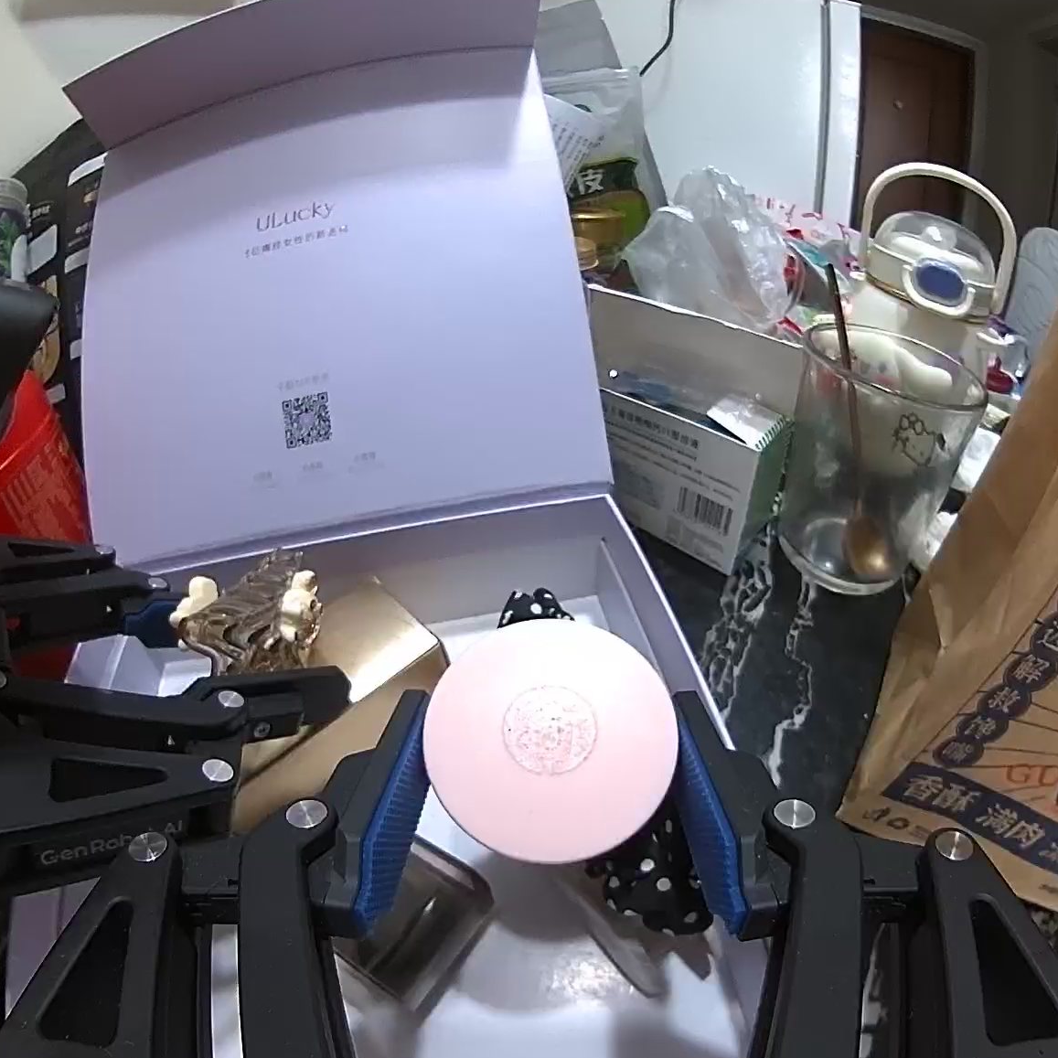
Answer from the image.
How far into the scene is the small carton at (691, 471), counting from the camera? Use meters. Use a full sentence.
The small carton at (691, 471) sits 0.240 meters from the camera.
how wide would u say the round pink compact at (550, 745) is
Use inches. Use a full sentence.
The width across the round pink compact at (550, 745) works out to 2.0 inches.
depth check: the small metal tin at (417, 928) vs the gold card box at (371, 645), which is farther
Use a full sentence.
Between the small metal tin at (417, 928) and the gold card box at (371, 645), the one lying at greater depth is the gold card box.
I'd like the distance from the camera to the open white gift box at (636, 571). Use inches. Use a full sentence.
The open white gift box at (636, 571) sits 7.5 inches from the camera.
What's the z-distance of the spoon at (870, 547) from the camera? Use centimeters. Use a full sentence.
The camera is separated from the spoon at (870, 547) by 22.8 centimeters.
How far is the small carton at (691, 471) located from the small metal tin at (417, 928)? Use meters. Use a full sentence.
A string stretched from the small carton at (691, 471) to the small metal tin at (417, 928) would measure 0.204 meters.
